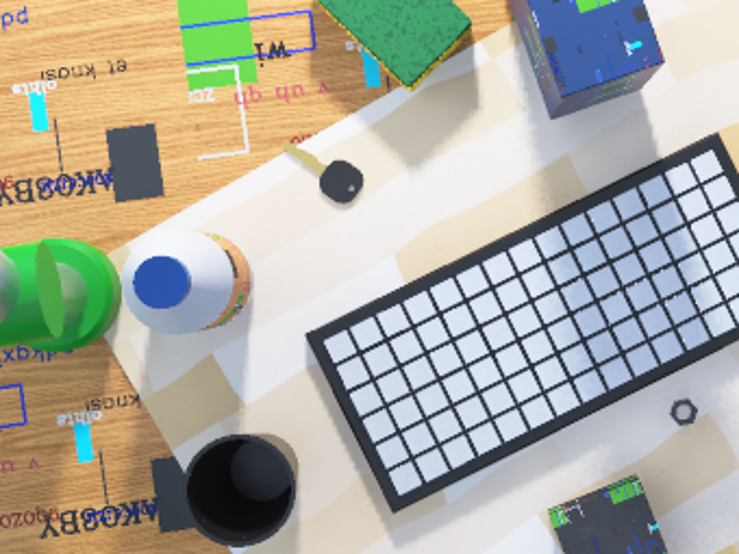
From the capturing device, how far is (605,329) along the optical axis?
3.685 feet

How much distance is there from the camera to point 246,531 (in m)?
1.067

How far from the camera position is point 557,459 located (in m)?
1.139

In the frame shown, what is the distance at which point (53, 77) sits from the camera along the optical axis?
45.72 inches

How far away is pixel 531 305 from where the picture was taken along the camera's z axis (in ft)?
3.695

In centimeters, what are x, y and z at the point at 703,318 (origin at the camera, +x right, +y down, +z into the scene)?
(21.8, 2.8, 111.9)

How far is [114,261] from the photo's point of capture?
1.157 meters

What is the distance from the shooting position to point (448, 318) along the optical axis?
1127mm

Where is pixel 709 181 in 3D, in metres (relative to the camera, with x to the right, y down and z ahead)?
(0.222, -0.063, 1.118)

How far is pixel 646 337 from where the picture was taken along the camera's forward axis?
3.679 feet
